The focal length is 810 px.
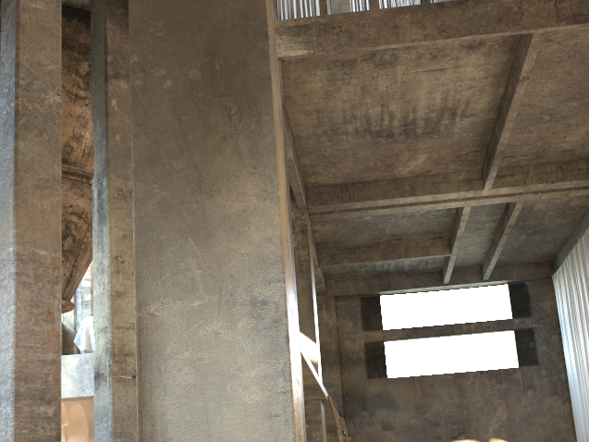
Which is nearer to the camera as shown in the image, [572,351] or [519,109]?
[519,109]

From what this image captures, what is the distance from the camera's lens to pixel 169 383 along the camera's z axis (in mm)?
5606

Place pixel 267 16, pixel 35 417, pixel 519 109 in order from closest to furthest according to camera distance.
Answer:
pixel 35 417 → pixel 267 16 → pixel 519 109

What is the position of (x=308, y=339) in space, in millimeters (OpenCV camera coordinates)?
(342, 2937, 19923)

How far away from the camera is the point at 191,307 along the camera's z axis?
18.9ft

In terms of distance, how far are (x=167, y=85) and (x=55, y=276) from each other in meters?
1.83

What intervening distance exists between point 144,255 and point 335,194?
1537 centimetres

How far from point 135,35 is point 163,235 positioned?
1.66 m

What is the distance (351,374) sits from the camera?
2893 centimetres

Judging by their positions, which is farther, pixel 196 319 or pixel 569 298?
pixel 569 298

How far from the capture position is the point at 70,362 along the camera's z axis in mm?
13246

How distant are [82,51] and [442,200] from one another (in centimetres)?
1434

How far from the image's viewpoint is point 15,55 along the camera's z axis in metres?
5.71

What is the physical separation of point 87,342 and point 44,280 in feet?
29.7

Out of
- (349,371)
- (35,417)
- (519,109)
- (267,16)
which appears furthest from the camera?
(349,371)

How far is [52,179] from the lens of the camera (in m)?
5.56

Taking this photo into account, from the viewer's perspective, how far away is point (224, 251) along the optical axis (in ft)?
19.3

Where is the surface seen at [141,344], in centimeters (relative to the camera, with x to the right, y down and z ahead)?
(-109, 87, 572)

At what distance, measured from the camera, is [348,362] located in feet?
95.5

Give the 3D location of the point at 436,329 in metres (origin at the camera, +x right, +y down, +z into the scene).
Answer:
(5.17, 3.93, 29.14)

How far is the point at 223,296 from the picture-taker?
5777 millimetres

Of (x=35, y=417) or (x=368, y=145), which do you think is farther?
(x=368, y=145)

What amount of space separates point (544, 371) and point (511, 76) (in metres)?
15.2
